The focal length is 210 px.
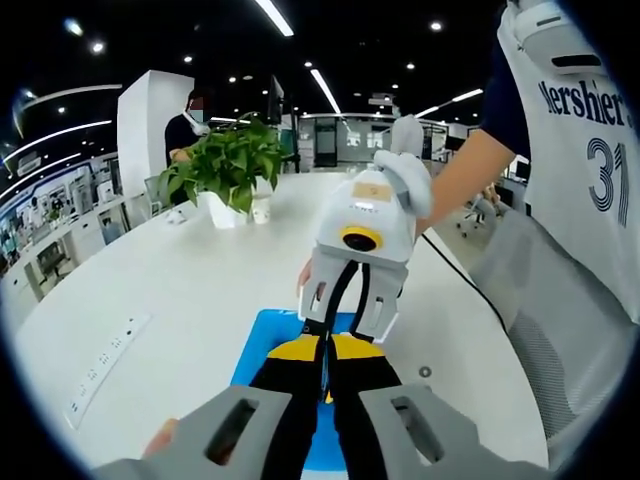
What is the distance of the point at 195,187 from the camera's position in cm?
51.2

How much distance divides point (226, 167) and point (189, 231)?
283 mm

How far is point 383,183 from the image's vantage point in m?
0.144

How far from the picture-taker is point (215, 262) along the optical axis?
0.431m

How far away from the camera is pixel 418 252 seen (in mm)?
458

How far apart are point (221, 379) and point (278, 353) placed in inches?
7.04

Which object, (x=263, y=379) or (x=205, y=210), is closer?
(x=263, y=379)

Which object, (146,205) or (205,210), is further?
(146,205)

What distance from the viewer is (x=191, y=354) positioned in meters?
0.213

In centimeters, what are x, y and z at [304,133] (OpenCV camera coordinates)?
(-53.4, -304.4, 537.0)

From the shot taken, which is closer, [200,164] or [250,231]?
[200,164]

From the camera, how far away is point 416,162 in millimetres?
147

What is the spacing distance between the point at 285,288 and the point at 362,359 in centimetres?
28.7

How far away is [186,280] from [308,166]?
5.692 meters

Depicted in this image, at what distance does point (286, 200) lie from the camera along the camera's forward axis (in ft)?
2.968

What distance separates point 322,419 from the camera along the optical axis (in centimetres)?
15.1

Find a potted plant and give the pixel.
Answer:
[225, 165]

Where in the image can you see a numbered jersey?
[590, 170]

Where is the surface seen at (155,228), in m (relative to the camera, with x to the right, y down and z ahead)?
(-0.678, -0.054, 0.653)
